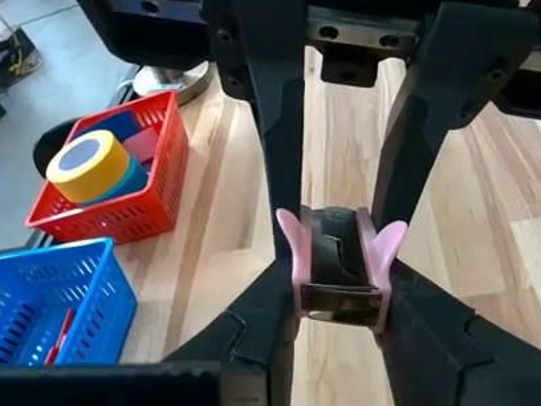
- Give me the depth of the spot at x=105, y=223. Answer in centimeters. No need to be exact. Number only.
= 35
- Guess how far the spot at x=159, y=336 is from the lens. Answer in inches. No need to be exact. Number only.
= 12
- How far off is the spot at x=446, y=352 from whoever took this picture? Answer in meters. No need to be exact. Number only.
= 0.06
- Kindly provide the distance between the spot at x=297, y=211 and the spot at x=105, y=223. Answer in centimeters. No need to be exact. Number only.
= 28
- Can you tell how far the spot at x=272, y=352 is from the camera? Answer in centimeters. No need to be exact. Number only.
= 6
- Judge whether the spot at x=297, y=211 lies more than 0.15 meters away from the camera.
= No
